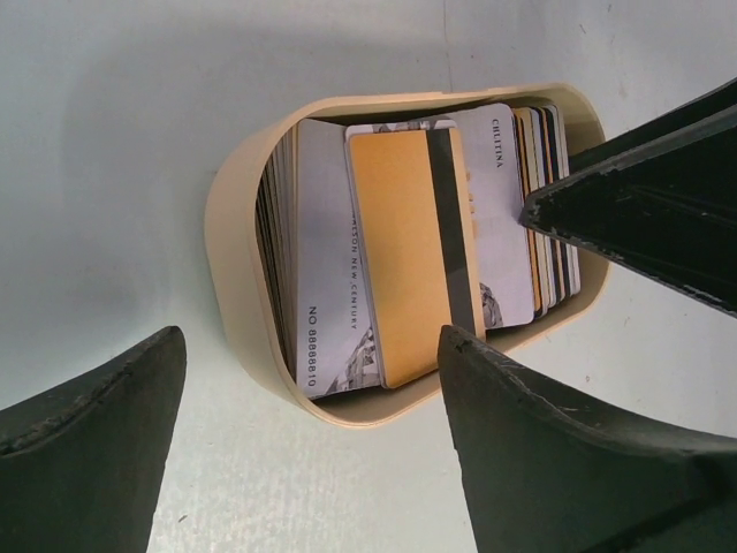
What's the camera's distance to the yellow-orange card? The camera is separated from the yellow-orange card by 17.1 cm.
Work out how long the yellow-orange card is. Measured along its longest side, the yellow-orange card is about 8.5 cm.
